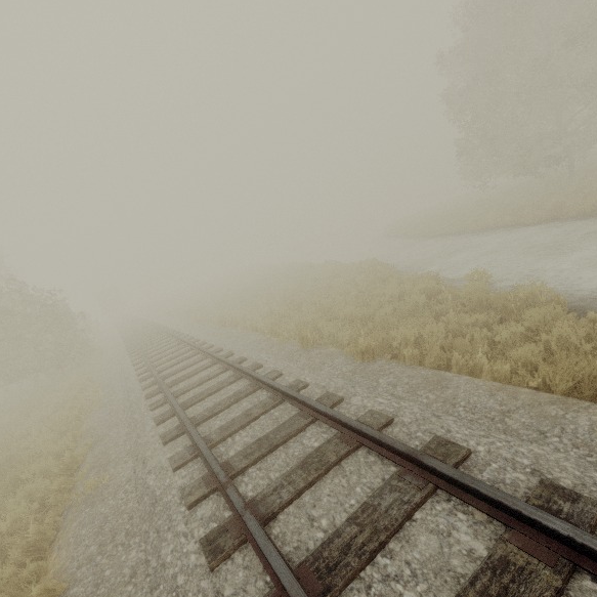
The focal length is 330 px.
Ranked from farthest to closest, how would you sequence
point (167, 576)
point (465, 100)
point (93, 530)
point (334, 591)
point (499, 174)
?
point (499, 174) > point (465, 100) > point (93, 530) > point (167, 576) > point (334, 591)

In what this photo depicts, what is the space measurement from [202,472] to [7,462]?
783 cm

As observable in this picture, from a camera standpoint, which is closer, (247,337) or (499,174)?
(247,337)

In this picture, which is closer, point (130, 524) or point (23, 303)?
point (130, 524)

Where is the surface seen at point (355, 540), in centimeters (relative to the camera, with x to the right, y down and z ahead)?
(47, 201, 272)

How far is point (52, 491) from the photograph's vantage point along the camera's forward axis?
5.83 m

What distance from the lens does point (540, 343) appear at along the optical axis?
5.01 meters

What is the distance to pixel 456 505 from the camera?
2.79 m

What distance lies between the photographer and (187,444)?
5.27 meters

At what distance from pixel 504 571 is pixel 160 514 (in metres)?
3.63

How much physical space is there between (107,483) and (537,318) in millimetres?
7566

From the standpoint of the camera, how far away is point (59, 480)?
599cm

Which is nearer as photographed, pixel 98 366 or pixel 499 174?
pixel 98 366

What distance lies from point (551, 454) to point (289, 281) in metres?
18.6

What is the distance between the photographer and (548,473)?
2798 mm

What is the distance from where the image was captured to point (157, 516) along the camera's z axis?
13.0 feet

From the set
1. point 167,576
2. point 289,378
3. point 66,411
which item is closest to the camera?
point 167,576

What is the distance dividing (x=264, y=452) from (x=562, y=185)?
79.2 ft

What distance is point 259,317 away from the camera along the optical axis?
14.2 metres

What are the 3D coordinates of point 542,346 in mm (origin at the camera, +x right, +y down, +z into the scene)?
(3633, 723, 5005)

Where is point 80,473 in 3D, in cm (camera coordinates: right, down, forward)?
(-417, 335, 612)

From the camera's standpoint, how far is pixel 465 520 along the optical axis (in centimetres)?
265
